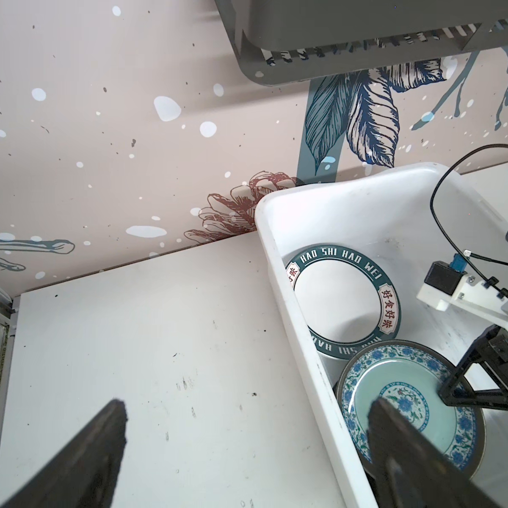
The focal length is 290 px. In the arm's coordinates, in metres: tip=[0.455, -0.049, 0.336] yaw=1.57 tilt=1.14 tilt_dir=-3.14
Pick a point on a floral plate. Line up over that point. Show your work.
Floral plate: at (400, 371)
Where the gripper would land: (244, 472)
Offset right in the image: about 0.199 m
Offset up in the image: about 0.091 m
Image right, in the arm's axes = (cos(yaw), sin(yaw)) = (cos(1.57), sin(1.57)) = (0.001, 1.000)
Image up, in the arm's axes = (-sin(yaw), cos(yaw)) = (-1.000, 0.001)
Move = offset right * image right + offset up * image up = 0.199 * (0.001, 1.000) + 0.091 * (-1.000, 0.001) = (-0.091, 0.199) m
Goal = tip + move = (0.455, -0.049) + (-0.091, 0.199) = (0.364, 0.150) m
Length of the move = sqrt((-0.091)^2 + 0.199^2) = 0.219 m
Already lined up (within 0.02 m)? 0.219 >= 0.02, so no
